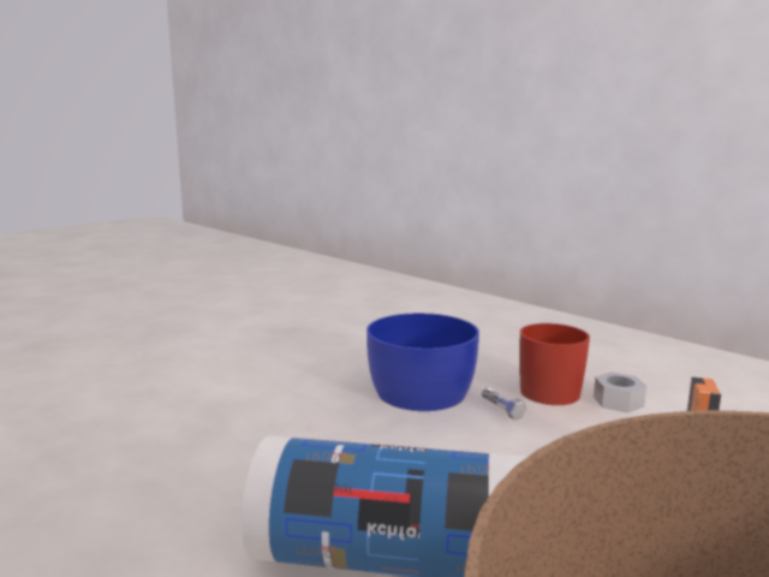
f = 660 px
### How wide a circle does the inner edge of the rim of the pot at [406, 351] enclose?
9.8 cm

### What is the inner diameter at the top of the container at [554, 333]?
5.8 cm

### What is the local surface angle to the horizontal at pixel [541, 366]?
87°

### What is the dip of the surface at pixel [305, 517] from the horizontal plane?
71°

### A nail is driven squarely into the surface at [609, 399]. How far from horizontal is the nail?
0°

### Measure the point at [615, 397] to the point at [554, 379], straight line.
5.5 cm

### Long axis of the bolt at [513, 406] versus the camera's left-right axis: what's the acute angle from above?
58°

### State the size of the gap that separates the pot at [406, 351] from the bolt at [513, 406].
1.1 cm

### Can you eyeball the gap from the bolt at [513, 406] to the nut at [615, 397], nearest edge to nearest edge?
7.3 cm

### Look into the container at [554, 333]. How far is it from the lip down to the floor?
5.6 cm

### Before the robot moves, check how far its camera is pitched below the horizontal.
15°

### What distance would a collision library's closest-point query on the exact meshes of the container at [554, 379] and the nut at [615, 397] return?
0.9 cm

